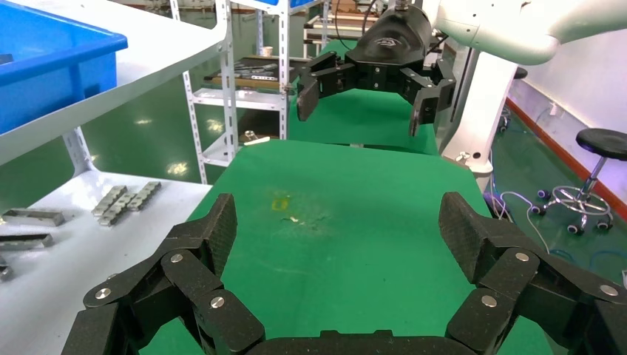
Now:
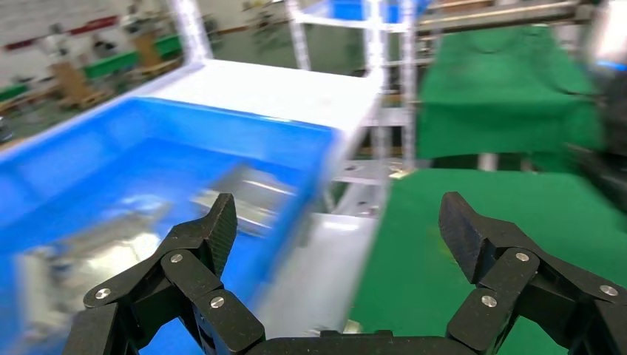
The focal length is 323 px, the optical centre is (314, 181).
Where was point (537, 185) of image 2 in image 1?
[369, 154]
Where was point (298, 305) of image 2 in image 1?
[119, 266]
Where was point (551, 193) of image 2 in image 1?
[378, 160]
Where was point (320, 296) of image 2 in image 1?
[147, 256]
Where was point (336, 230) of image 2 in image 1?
[182, 196]
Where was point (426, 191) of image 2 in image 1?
[272, 156]
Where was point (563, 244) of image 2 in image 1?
[375, 197]
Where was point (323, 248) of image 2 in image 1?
[163, 213]
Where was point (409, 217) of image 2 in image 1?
[247, 177]
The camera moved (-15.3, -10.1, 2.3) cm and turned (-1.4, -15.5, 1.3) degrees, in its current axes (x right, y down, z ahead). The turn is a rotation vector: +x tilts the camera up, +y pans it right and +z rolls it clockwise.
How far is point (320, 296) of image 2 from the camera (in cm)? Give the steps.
Same point in image 1: (147, 256)
Lens distortion: small
With the camera's turn undone = (147, 256) rotated by (1.4, 15.5, -1.3) degrees = (248, 244)
Shift in x = 248 - 320 = -72 px
Pixels from centre = 248 - 314 = -66 px
Depth = (focal length * move right - pixels from centre * move ahead) / shift = (323 * (-15.3) - (-66) * 2.3) / (-72) = (-4941.9 - (-151.8)) / (-72) = -4790.1 / (-72) = 66.5 cm
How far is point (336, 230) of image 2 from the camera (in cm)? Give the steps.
Same point in image 1: (182, 196)
Lens distortion: small
With the camera's turn undone = (182, 196) rotated by (1.4, 15.5, -1.3) degrees = (276, 189)
Shift in x = 276 - 336 = -60 px
Pixels from centre = 276 - 314 = -38 px
Depth = (focal length * move right - pixels from centre * move ahead) / shift = (323 * (-15.3) - (-38) * 2.3) / (-60) = (-4941.9 - (-87.4)) / (-60) = -4854.5 / (-60) = 80.9 cm
